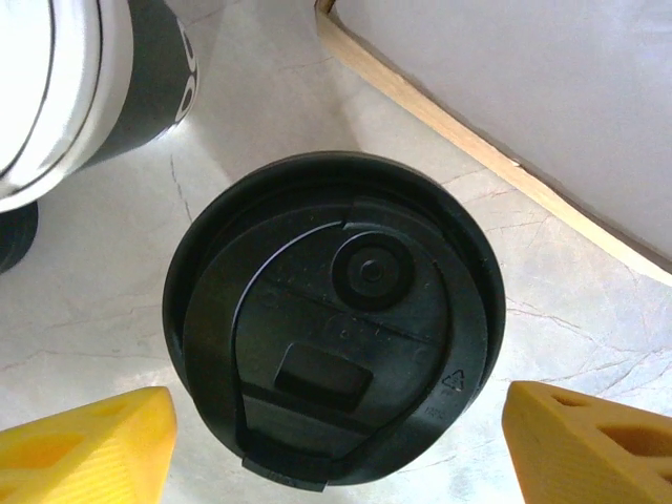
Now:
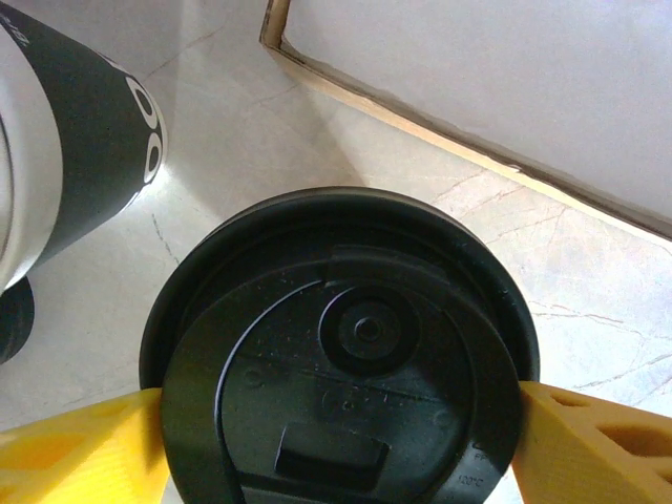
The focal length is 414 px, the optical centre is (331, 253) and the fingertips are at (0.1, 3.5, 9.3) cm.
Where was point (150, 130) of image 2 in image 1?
[190, 72]
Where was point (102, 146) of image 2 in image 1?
[156, 73]
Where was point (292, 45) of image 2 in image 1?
[339, 16]
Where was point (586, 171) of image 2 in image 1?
[573, 181]
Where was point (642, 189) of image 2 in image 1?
[617, 205]
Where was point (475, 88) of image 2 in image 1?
[491, 88]
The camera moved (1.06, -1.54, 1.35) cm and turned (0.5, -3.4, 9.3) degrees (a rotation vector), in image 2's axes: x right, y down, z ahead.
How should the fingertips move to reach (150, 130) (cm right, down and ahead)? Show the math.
Match in image 1: (190, 72)
Lens distortion: small
Without the rotation = (190, 72) rotated by (-0.5, 3.4, -9.3) degrees = (191, 102)
Parallax in x = 191 - 150 = 41 px
Pixels from centre = 191 - 331 = -140 px
Depth = (focal length × move right - pixels from centre × move ahead) / parallax = (414 × 1.06 - (-140) × 1.35) / 41 = (438.84 - (-189)) / 41 = 627.84 / 41 = 15.3 cm
Right of the camera = (x - centre x) × depth / focal length = (150 - 331) × 15.3 / 414 = -6.7 cm
Down from the camera = (y - centre y) × depth / focal length = (130 - 253) × 15.3 / 414 = -4.5 cm
Offset = (right, down, depth) - fingertips = (-6.7, -4.5, 15.3) - (0.1, 3.5, 9.3) = (-6.8, -8.0, 6.0) cm
Would closing now pinch that exact spot? no
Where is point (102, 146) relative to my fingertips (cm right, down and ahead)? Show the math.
Match in image 1: (156, 73)
Lens distortion: small
Without the rotation = (156, 73) rotated by (-0.5, 3.4, -9.3) degrees = (159, 109)
Parallax in x = 159 - 102 = 57 px
Pixels from centre = 159 - 331 = -172 px
Depth = (focal length × move right - pixels from centre × move ahead) / parallax = (414 × 1.06 - (-172) × 1.35) / 57 = (438.84 - (-232.2)) / 57 = 671.04 / 57 = 11.8 cm
Right of the camera = (x - centre x) × depth / focal length = (102 - 331) × 11.8 / 414 = -6.5 cm
Down from the camera = (y - centre y) × depth / focal length = (146 - 253) × 11.8 / 414 = -3.0 cm
Offset = (right, down, depth) - fingertips = (-6.5, -3.0, 11.8) - (0.1, 3.5, 9.3) = (-6.6, -6.5, 2.5) cm
Would closing now pinch that exact spot? no
